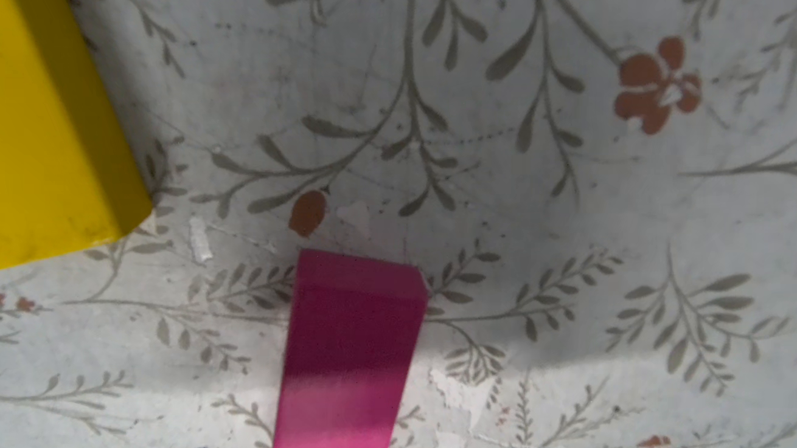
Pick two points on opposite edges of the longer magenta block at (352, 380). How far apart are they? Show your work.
Actual span ≈ 2.8 cm
Edge pixels: (284, 371), (403, 387)
Span in pixels = sqrt((403 - 284)^2 + (387 - 371)^2) = 120 px
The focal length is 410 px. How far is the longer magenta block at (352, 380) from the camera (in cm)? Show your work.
Distance from the camera = focal length * actual span / span in pixels = 410 * 2.8 / 120 = 9.6 cm
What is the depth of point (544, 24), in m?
0.08
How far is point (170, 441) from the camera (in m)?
0.12
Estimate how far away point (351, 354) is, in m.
0.09
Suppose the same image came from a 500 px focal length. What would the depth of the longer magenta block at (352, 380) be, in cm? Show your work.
Distance from the camera = focal length * actual span / span in pixels = 500 * 2.8 / 120 = 11.7 cm
